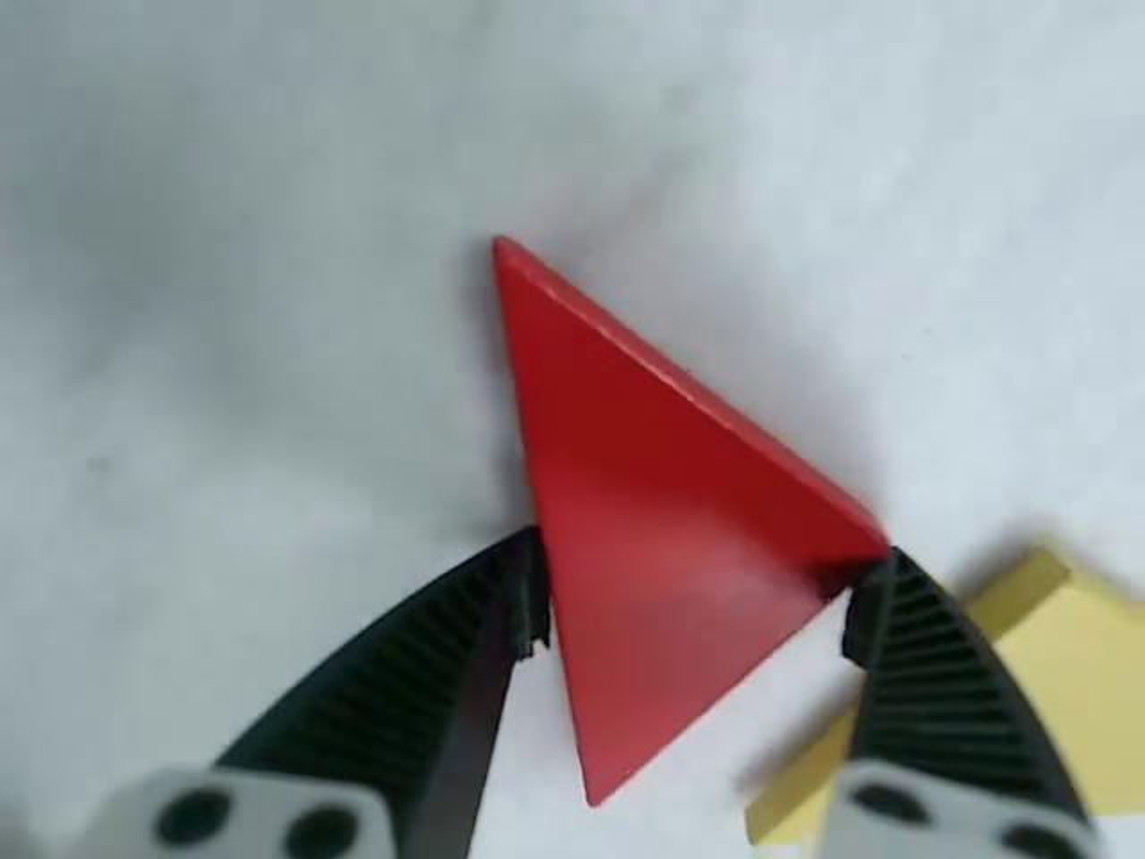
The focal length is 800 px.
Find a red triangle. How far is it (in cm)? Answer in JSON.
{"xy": [698, 541], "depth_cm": 11.4}
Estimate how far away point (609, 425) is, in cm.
10.5
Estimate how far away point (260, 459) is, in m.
0.11
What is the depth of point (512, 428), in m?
0.11
